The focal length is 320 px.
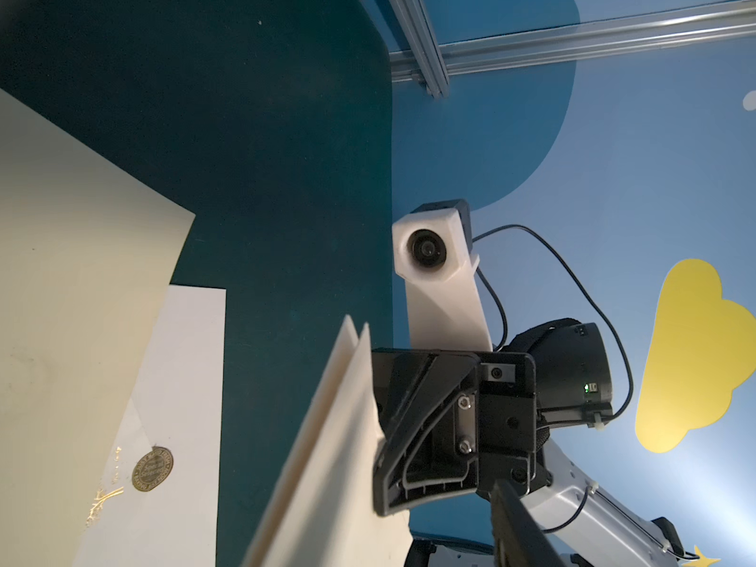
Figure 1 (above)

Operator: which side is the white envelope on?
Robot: left
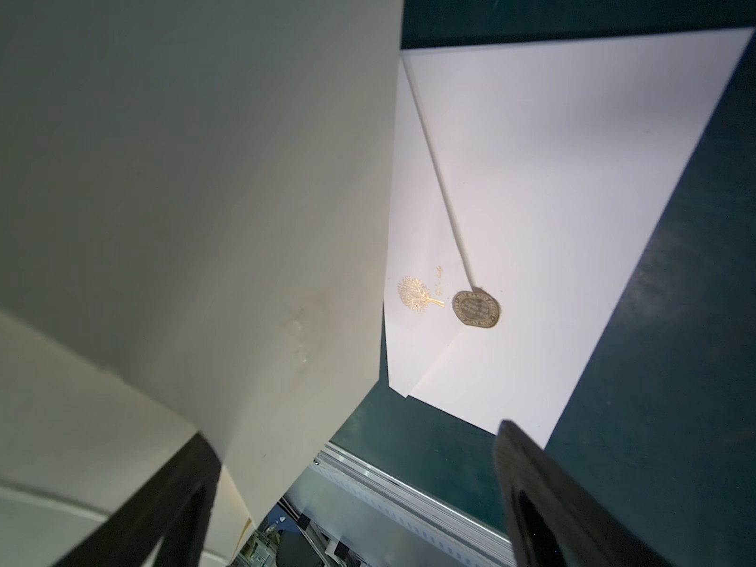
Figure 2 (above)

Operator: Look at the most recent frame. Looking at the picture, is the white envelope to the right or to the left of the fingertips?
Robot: right
